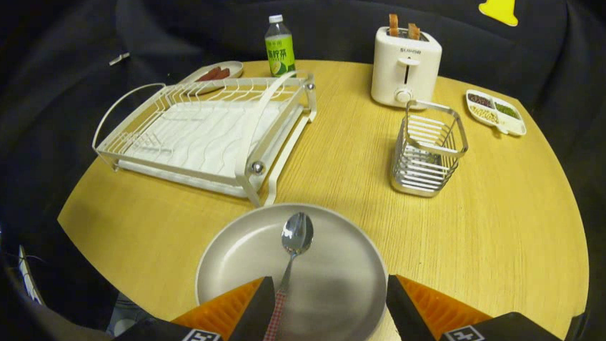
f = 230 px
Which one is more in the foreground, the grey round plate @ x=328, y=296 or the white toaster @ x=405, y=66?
That would be the grey round plate.
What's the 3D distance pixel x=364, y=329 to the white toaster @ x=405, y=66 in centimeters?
I get 43.1 cm.
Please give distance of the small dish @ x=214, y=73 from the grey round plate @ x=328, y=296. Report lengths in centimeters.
My estimate is 71.5 cm.
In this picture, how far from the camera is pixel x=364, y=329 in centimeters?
15.4 cm from the camera.
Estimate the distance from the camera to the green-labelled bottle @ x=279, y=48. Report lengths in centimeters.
Estimated at 44.5 cm.
